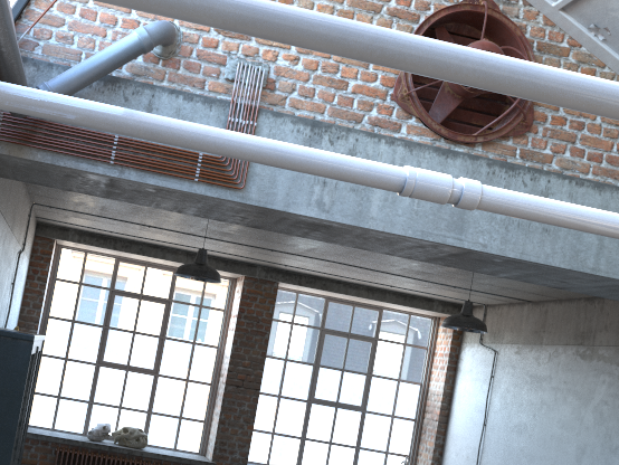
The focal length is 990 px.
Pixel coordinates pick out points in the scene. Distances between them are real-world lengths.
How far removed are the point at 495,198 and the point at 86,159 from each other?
140 inches

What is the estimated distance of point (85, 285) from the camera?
15307mm

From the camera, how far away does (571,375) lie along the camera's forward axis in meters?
12.3

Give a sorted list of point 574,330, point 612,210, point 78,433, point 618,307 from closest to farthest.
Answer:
point 612,210
point 618,307
point 574,330
point 78,433

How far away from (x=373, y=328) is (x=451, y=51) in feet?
46.6

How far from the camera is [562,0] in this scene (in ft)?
23.7

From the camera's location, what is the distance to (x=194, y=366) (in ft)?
51.2

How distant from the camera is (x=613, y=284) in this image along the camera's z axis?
7.63 m

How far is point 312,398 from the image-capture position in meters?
16.0

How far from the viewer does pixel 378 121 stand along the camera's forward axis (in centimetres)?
714

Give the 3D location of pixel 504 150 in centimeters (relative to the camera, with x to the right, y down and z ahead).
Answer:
(140, -58, 734)

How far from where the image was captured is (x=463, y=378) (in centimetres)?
1546

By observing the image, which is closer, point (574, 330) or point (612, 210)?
point (612, 210)

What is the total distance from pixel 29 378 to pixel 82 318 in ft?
28.3

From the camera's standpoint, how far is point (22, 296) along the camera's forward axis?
46.9 feet

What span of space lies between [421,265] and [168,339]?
5177 millimetres

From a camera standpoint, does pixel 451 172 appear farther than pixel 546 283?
No

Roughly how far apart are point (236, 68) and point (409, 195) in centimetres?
351

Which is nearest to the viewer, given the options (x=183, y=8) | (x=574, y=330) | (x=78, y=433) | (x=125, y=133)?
(x=183, y=8)

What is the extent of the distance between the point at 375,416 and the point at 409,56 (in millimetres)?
14352

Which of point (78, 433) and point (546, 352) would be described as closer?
point (546, 352)

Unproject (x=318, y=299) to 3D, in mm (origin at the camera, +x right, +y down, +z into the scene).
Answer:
(149, 1088, 16197)

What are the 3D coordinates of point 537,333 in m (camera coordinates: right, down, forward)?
(3.02, 1.35, 13.38)
